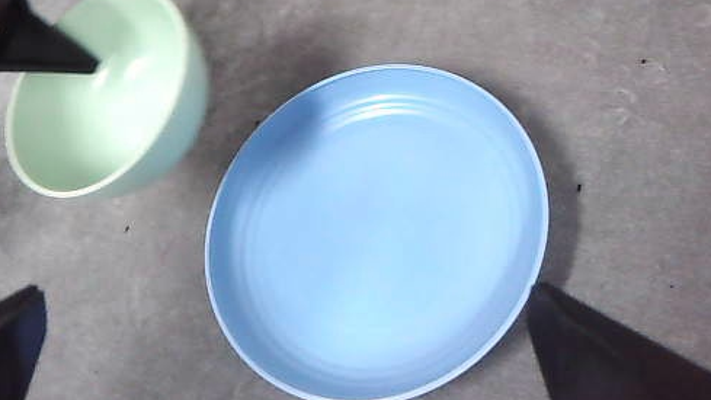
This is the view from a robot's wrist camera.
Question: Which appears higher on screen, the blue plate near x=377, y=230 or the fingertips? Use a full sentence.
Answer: The blue plate near x=377, y=230 is higher in the shot.

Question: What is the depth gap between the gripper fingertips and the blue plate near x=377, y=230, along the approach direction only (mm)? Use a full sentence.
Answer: The approach-axis offset between the TCP and the blue plate near x=377, y=230 is 230 mm.

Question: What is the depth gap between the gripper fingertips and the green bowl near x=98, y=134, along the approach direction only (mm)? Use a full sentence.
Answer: The approach-axis offset between the TCP and the green bowl near x=98, y=134 is 291 mm.

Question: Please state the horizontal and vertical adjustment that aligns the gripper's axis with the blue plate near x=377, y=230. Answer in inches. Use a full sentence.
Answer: To center the blue plate near x=377, y=230 on the tool axis, the gripper moves 2.0 in right and 4.3 in down.

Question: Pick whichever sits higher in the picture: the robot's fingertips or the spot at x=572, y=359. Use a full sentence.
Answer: In the picture, the robot's fingertips appear higher than the spot at x=572, y=359.

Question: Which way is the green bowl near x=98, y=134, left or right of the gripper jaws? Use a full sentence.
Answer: To line up with the green bowl near x=98, y=134, the gripper must shift left.

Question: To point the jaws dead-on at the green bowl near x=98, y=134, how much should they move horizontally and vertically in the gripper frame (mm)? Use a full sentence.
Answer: To line the gripper up with the green bowl near x=98, y=134 in its own frame, it should move 121 mm left and 72 mm down.

